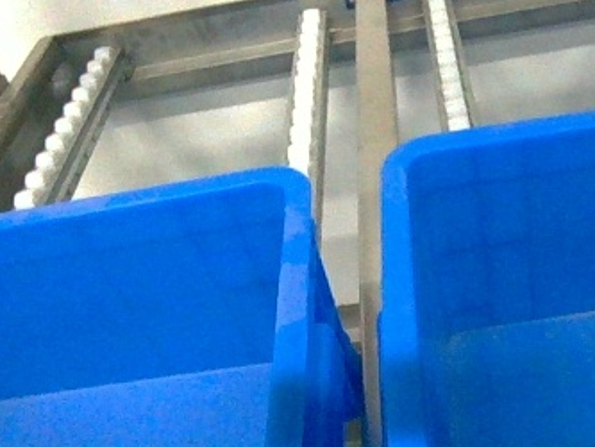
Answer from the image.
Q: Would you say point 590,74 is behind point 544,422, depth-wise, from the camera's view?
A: yep
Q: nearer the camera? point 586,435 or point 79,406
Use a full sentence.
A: When point 586,435 and point 79,406 are compared by distance to the camera, the closer is point 586,435.
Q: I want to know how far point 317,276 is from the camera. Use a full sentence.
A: Looking through the camera, point 317,276 is about 36.8 cm away.
